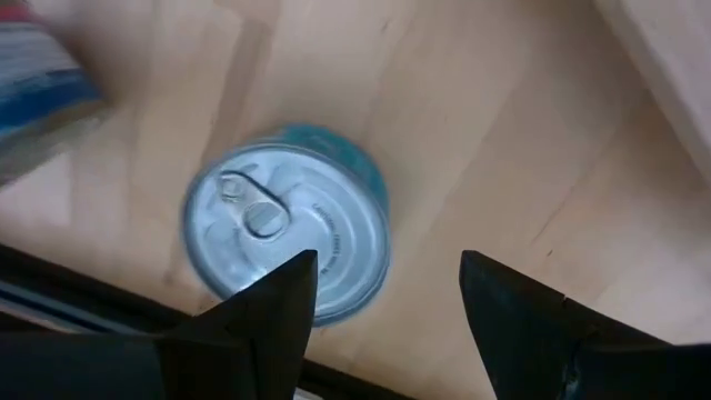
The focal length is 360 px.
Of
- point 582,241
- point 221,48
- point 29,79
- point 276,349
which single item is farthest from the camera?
point 582,241

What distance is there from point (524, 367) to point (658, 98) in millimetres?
98

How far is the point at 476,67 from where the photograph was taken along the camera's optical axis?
141mm

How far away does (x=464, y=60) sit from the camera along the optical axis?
0.140 m

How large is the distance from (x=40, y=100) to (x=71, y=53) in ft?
0.170

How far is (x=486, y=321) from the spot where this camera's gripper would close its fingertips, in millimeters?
32

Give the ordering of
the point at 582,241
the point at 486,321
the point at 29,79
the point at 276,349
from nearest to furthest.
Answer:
the point at 276,349 < the point at 486,321 < the point at 29,79 < the point at 582,241

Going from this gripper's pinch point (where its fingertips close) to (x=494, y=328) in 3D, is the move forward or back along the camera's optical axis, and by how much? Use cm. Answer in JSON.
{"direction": "back", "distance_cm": 2.5}

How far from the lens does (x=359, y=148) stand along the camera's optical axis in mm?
159

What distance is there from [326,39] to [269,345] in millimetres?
119

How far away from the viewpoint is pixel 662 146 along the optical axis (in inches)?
5.79

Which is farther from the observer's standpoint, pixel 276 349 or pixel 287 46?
pixel 287 46

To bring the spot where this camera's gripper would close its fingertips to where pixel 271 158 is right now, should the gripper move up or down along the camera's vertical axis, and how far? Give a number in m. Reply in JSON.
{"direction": "up", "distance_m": 0.036}

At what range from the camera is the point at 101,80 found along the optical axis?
15.7 cm

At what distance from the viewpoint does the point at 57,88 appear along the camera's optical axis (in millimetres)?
121

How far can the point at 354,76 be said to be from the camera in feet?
0.482

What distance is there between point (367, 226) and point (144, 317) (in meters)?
0.152

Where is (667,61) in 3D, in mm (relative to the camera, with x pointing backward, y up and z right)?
(-97, 39, 84)

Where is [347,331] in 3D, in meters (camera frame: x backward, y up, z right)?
(-0.206, -0.074, -0.007)

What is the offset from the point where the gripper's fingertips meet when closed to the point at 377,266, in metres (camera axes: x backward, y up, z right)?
(-0.044, -0.008, -0.002)

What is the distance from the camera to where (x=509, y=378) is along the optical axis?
3.09 inches

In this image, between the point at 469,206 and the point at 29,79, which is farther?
the point at 469,206

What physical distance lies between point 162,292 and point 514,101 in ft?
0.687

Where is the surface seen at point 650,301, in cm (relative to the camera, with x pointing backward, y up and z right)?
(-18.0, -5.0, 14.7)

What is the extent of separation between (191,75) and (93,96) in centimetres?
3.7

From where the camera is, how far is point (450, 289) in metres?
0.186

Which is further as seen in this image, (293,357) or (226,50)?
(226,50)
